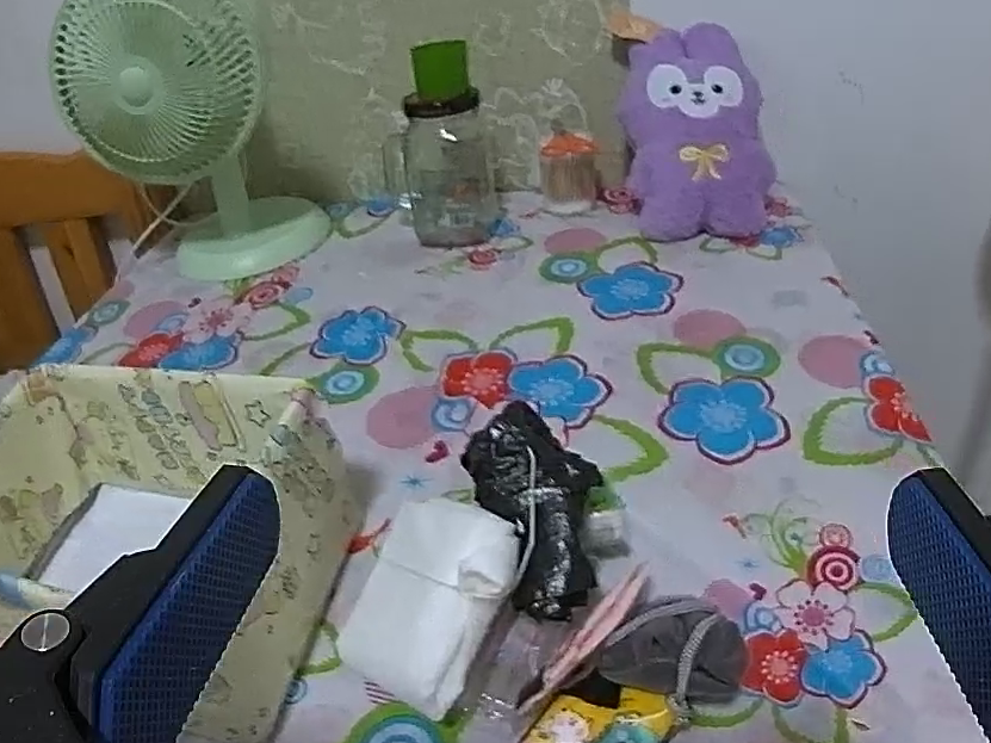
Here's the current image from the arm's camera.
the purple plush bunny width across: 12 cm
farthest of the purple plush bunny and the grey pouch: the purple plush bunny
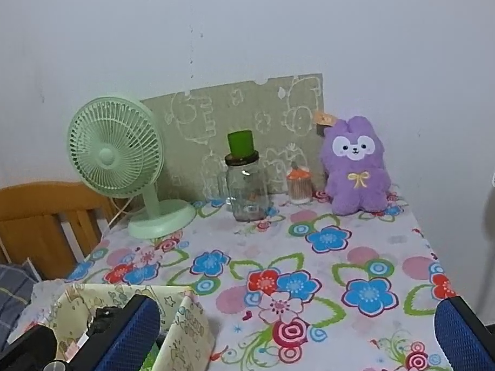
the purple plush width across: 12 cm
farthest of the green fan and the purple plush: the purple plush
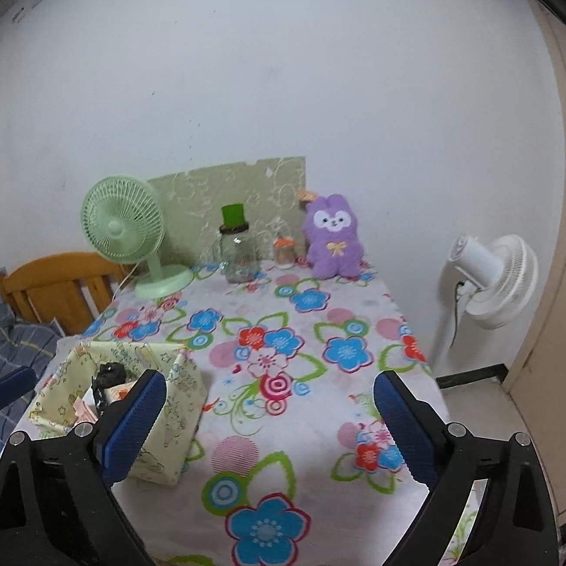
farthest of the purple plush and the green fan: the purple plush
